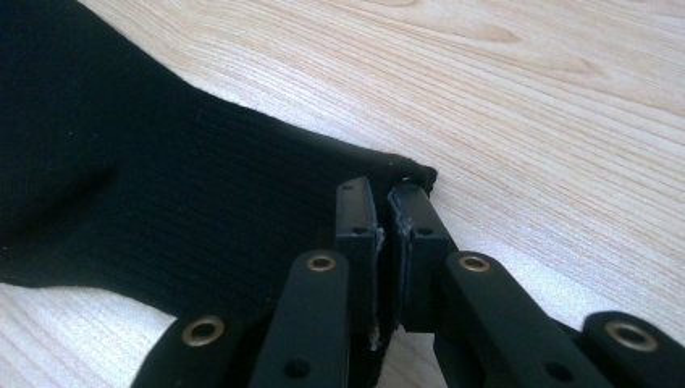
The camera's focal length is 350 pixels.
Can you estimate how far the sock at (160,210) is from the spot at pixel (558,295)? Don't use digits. One hundred twenty-four millimetres
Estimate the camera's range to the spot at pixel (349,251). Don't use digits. Seventy-nine millimetres
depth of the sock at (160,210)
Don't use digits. One hundred millimetres
